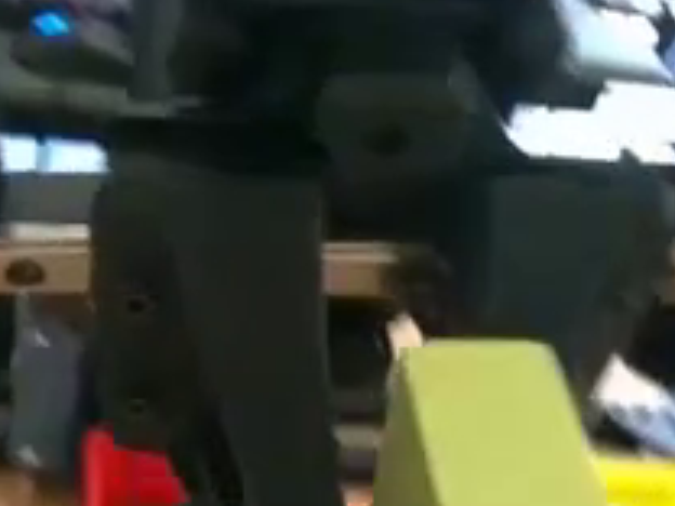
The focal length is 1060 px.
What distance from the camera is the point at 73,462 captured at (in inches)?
21.72

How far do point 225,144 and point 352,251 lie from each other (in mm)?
28

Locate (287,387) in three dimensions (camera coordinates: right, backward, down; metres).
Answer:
(-0.006, -0.133, 0.017)

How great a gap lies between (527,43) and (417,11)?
0.065 feet

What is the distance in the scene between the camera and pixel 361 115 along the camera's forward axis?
0.163 meters

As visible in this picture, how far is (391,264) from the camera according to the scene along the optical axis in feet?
0.552

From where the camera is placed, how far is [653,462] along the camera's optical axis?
27.30 inches

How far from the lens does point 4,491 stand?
548mm

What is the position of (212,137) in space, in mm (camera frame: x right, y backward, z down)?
(-18, -156, -16)

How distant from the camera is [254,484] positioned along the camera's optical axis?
0.420 feet

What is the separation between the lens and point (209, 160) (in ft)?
0.489

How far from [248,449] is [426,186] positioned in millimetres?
58

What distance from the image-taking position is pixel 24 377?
22.74 inches

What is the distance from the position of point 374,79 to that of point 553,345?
49mm

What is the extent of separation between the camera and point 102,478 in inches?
20.34

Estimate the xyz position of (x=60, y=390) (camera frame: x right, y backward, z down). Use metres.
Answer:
(-0.152, -0.567, 0.076)
